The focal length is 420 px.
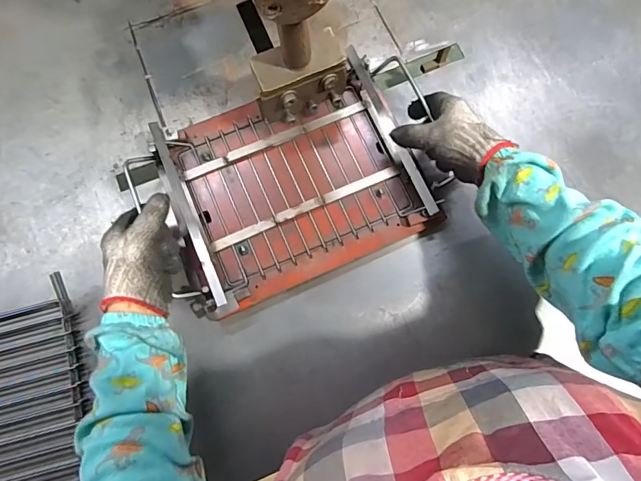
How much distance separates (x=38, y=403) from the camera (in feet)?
1.741

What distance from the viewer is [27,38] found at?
23.50 inches

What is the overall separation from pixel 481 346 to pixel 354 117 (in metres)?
0.324

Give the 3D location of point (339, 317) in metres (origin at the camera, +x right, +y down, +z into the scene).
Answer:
(0.023, 0.092, 0.496)

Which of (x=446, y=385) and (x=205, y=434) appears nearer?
(x=446, y=385)

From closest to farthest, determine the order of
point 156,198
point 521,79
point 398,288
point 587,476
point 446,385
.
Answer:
point 587,476
point 446,385
point 156,198
point 398,288
point 521,79

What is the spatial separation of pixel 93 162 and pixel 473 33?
550mm

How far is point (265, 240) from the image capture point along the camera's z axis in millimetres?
505

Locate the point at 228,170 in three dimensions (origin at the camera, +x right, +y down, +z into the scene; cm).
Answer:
(-11.6, -8.9, 52.7)

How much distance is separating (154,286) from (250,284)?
0.112 m

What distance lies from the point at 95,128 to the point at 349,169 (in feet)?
1.142

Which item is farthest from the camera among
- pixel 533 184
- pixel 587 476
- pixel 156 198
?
pixel 156 198

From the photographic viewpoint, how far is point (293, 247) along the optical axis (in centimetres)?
50.3

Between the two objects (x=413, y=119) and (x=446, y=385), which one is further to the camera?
(x=413, y=119)

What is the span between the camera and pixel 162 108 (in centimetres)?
57.2

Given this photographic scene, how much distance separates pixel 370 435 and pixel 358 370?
201 mm

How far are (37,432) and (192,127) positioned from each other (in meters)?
0.436

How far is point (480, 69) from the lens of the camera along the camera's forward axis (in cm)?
56.8

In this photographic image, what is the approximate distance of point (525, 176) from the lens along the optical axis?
397mm

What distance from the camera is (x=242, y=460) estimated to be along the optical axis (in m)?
0.467

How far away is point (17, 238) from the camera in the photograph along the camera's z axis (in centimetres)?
53.4

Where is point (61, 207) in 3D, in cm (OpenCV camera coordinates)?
(-33.6, -4.3, 54.2)

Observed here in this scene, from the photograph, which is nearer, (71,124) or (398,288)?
(398,288)
